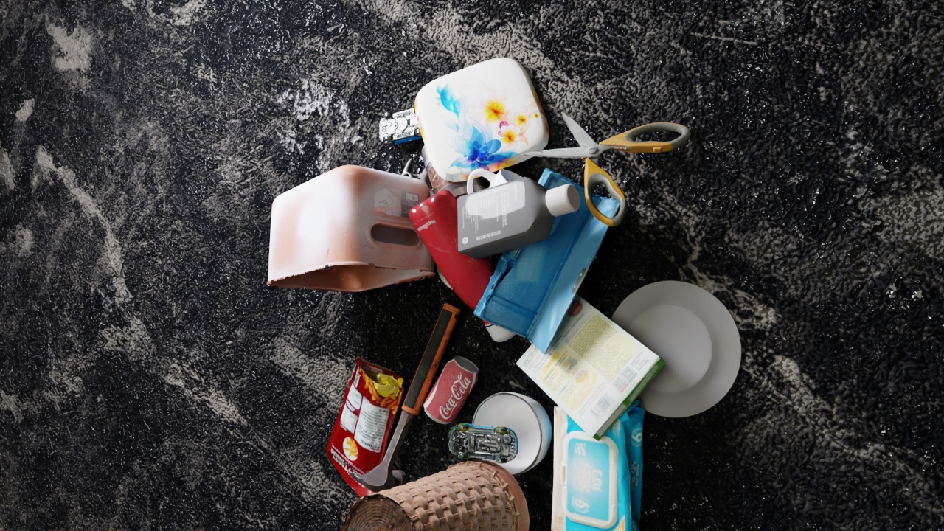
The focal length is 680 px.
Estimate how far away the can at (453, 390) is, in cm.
104.3
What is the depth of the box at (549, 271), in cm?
91.8
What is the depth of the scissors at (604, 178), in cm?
90.2
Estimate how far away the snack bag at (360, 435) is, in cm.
113.3
